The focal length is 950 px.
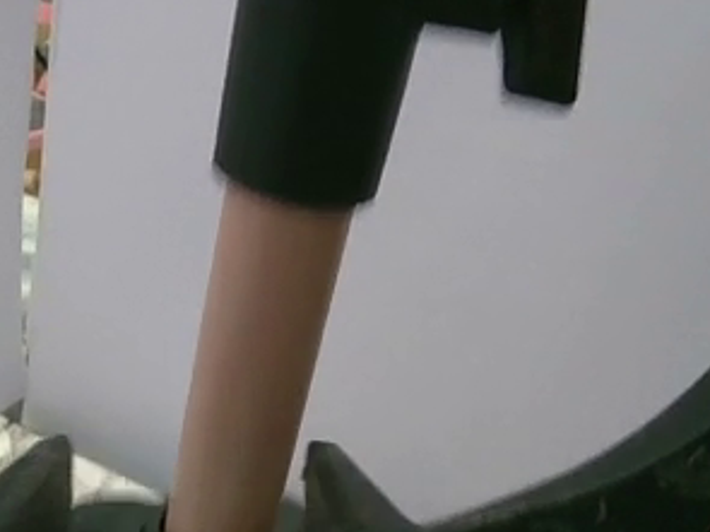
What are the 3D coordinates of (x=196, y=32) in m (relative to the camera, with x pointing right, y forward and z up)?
(-0.104, 0.620, 0.152)

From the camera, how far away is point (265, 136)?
14.8cm

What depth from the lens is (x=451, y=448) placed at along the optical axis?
0.628m

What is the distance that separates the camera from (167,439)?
0.722 metres

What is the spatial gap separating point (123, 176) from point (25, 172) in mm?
87

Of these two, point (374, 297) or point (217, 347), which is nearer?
point (217, 347)

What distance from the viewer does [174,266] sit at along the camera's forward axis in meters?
0.676

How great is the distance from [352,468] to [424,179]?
0.467 m

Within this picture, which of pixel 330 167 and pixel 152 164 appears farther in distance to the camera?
pixel 152 164

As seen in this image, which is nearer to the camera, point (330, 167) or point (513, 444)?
point (330, 167)

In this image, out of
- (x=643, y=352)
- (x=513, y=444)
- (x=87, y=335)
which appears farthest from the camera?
(x=87, y=335)

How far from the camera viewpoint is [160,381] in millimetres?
710

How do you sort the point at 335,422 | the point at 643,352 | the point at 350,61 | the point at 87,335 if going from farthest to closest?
1. the point at 87,335
2. the point at 335,422
3. the point at 643,352
4. the point at 350,61

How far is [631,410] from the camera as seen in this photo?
57.6 cm

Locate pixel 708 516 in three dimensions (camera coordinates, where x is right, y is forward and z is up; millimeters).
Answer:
(74, 206, -53)

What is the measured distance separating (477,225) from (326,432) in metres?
0.186

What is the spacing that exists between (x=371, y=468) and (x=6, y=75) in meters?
0.376

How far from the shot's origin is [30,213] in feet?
2.371

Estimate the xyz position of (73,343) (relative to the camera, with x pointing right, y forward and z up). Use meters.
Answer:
(-0.226, 0.736, -0.061)

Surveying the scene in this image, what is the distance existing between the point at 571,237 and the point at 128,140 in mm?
308

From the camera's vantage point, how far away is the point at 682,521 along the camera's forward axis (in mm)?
205

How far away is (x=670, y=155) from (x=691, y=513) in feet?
1.178

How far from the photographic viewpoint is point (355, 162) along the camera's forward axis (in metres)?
0.152
